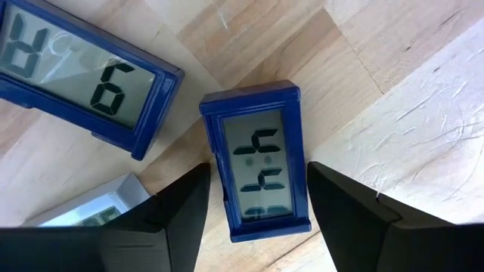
Q1. To land on the small blue clock located at column 260, row 163, should the larger blue clock located at column 83, row 72 move up or down on screen?
A: down
B: up
A1. A

Q2. To back off from the larger blue clock located at column 83, row 72, should the gripper slide right or left?
A: left
B: right
A2. B

Q3. If the robot picked up the larger blue clock located at column 83, row 72, which horizontal direction would it need to carry it to reach the small blue clock located at column 260, row 163?
A: right
B: left
A3. A

